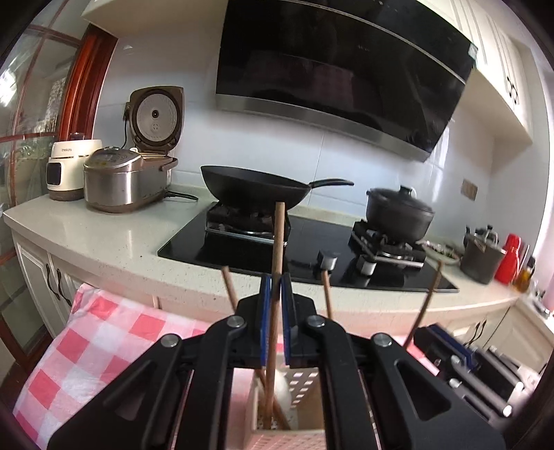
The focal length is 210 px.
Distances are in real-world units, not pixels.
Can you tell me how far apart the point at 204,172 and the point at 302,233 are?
347 millimetres

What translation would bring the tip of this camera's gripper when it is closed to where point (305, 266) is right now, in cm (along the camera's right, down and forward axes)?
(6.5, 5.0, 33.5)

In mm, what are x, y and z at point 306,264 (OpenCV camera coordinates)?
(68, 82, 474)

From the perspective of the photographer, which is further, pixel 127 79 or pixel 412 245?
pixel 127 79

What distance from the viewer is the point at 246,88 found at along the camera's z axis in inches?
24.52

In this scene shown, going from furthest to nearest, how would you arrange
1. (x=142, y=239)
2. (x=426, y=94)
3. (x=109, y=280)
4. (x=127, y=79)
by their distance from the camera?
(x=127, y=79) > (x=426, y=94) > (x=142, y=239) > (x=109, y=280)

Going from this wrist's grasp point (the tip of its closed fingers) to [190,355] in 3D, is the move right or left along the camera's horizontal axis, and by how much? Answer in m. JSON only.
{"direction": "left", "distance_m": 0.030}

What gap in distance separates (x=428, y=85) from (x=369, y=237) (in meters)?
0.625

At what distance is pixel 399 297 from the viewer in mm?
397

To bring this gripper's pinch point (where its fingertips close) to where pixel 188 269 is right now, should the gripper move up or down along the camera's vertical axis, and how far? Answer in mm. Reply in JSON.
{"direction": "down", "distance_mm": 41}

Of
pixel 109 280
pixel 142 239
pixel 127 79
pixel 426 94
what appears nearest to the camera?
pixel 109 280

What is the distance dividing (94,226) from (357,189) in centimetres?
97.3

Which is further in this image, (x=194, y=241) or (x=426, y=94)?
(x=426, y=94)

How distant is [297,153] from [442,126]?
646mm

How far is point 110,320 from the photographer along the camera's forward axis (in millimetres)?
282

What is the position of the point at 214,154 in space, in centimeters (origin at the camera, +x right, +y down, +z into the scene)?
(-25.4, -30.3, 82.0)

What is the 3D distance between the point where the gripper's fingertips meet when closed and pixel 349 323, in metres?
0.290

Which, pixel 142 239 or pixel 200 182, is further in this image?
pixel 200 182

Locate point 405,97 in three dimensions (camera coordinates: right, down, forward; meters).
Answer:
(0.469, -0.474, 0.564)

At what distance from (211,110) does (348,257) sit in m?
0.754

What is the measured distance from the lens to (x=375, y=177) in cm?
86.6

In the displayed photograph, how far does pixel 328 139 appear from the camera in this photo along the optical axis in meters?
0.809

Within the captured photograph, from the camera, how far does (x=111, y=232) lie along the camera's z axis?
0.410m

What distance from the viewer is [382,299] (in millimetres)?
384

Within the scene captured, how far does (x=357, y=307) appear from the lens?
34.8 cm

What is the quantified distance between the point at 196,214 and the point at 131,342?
1.472 feet

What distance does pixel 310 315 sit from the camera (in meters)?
0.084
